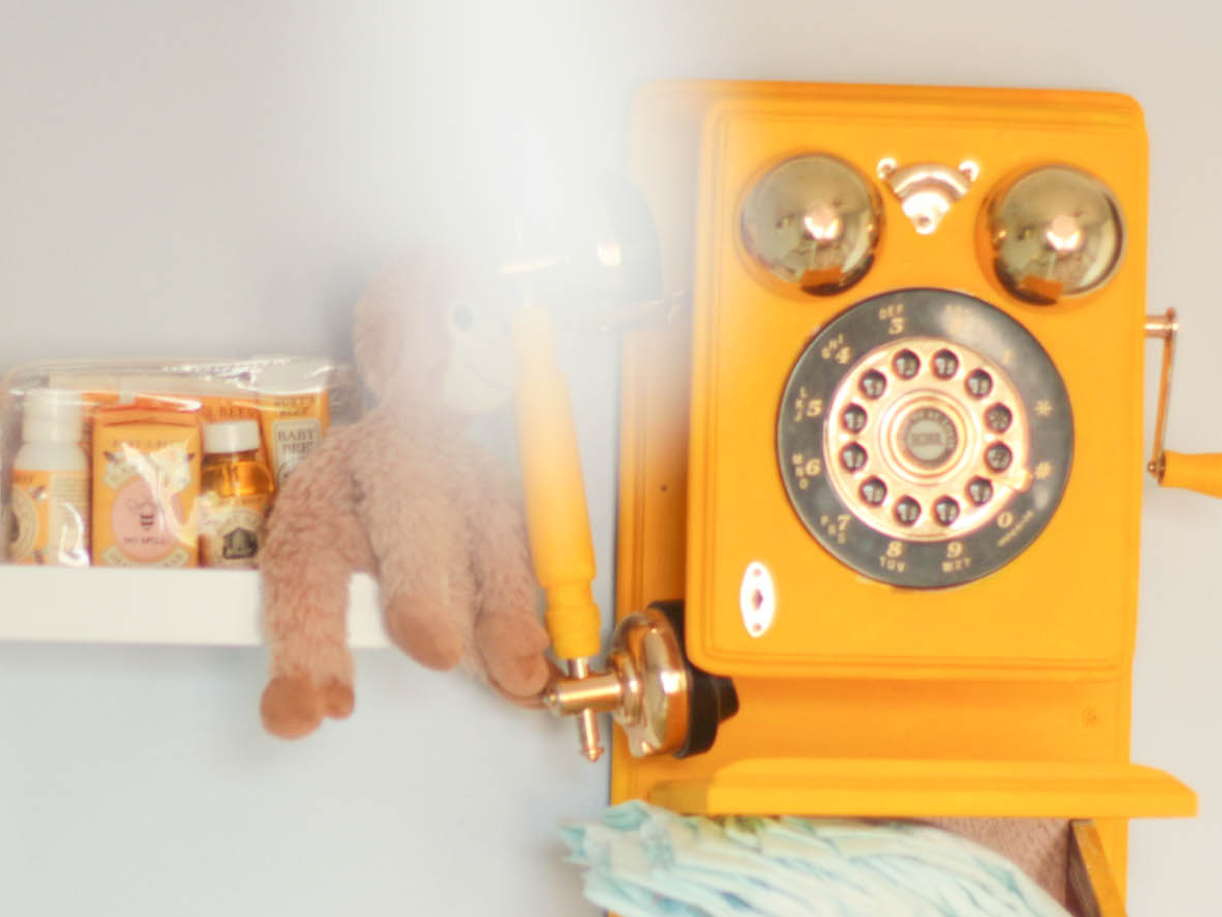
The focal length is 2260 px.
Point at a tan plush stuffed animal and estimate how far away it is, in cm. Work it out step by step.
Position in the image: (404, 514)
Edges: (350, 713), (448, 266)
Size in pixels = √((448 − 350)² + (713 − 266)²) = 458 px
Actual size ≈ 15.5 cm
Depth = focal length × actual size ÷ size in pixels = 2260 × 15.5 ÷ 458 = 76.5 cm
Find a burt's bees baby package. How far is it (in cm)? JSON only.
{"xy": [149, 457], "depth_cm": 78.2}
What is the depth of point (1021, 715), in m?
0.814
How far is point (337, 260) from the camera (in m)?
0.836
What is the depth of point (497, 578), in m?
0.774
